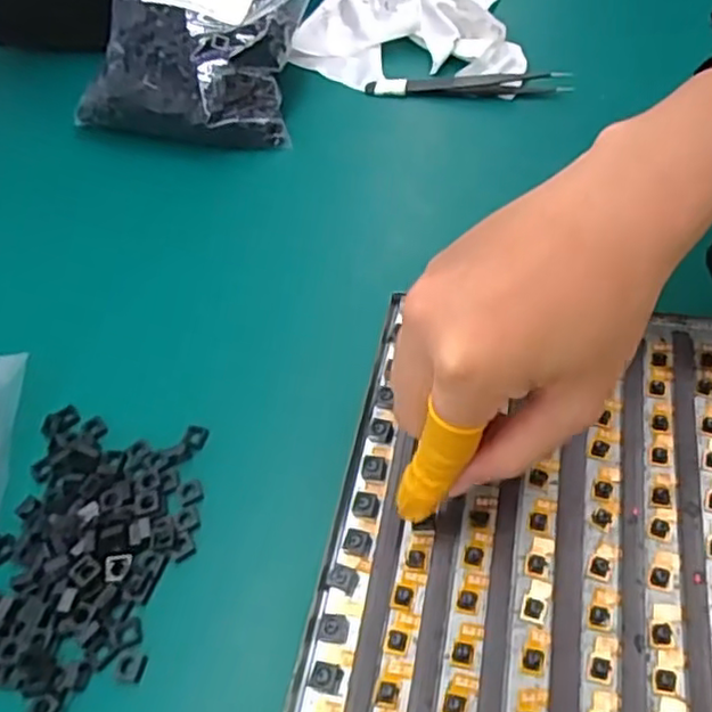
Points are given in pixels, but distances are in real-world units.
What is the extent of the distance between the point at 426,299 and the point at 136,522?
0.510 ft

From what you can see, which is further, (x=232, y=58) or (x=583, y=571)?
(x=232, y=58)

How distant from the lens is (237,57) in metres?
0.41

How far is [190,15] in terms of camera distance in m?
0.41

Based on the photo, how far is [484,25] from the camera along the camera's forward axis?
441mm

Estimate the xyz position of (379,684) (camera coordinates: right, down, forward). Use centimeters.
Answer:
(1.0, 10.9, 26.6)

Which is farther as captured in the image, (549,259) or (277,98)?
(277,98)

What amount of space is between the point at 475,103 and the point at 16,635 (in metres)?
0.35

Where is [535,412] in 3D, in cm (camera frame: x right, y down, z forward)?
(6.0, 1.8, 23.9)

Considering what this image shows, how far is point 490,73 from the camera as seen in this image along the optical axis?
1.401 feet

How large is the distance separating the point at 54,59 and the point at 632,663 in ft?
1.66

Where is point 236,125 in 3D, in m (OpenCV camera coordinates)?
(-0.067, -0.134, 0.421)

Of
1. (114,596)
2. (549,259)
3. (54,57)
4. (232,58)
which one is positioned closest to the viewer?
(549,259)

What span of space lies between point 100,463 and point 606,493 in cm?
20.8

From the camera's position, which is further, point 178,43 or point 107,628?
point 178,43

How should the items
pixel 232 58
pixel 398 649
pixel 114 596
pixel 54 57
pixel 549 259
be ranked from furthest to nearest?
1. pixel 54 57
2. pixel 232 58
3. pixel 114 596
4. pixel 398 649
5. pixel 549 259

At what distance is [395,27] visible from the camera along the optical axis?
18.13 inches

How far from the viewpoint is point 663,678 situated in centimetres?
24.7

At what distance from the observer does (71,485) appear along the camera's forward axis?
0.33 meters

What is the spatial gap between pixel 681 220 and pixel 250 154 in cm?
28.2

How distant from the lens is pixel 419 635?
0.894ft

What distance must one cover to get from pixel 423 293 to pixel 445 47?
0.28 meters

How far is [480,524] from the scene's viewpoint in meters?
0.29
